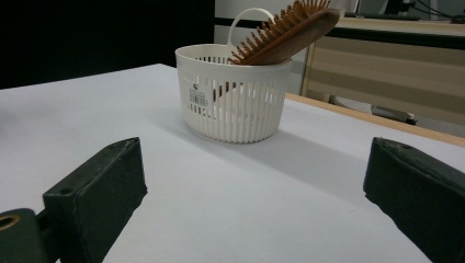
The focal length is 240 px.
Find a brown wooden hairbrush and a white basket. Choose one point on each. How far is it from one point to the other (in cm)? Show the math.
Brown wooden hairbrush: pixel (307, 20), depth ≈ 21.4 cm
White basket: pixel (233, 94), depth ≈ 27.1 cm
Difference across the image ≈ 8.9 cm
Depth difference = 27.1 − 21.4 = 5.7 cm
Straight-line distance = √(difference across the image² + depth difference²) = √(8.9² + 5.7²) = 10.6 cm
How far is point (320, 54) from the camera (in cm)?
138.4
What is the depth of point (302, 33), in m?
0.221
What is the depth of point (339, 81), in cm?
138.0
